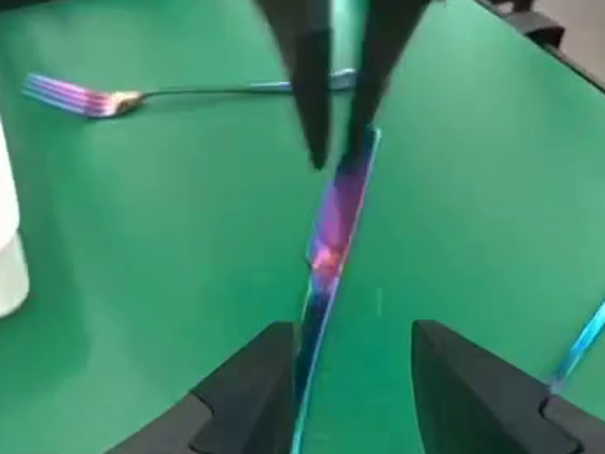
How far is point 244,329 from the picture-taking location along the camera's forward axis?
0.243 m

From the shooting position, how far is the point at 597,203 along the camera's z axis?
0.941ft

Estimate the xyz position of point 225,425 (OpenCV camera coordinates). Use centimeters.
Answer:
(-0.9, 2.3, 6.4)

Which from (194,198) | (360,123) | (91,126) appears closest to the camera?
(360,123)

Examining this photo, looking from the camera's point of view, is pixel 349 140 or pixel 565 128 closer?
pixel 349 140

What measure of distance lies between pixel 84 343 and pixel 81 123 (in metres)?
0.155

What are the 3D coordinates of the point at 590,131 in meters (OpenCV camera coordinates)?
(0.166, -0.054, 0.323)

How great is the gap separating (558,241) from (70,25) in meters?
0.362

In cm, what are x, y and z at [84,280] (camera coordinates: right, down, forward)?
(-10.1, 2.5, 26.3)

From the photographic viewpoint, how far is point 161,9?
43.3cm

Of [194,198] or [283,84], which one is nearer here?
[194,198]

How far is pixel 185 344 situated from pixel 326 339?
0.060 m

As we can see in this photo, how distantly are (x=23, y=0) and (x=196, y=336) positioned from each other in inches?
13.28

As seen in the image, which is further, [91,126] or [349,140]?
[91,126]

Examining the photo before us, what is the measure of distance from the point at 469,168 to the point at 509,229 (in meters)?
0.046

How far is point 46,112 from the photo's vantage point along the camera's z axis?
34.9cm

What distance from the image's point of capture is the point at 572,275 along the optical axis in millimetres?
257

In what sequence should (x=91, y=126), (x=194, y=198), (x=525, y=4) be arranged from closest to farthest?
(x=194, y=198) < (x=91, y=126) < (x=525, y=4)

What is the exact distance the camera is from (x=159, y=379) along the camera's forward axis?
0.228 meters

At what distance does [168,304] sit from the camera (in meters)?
0.253

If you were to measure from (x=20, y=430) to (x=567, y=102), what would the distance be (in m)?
0.336

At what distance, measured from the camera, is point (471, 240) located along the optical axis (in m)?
0.274

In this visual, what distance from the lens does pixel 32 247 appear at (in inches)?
10.87
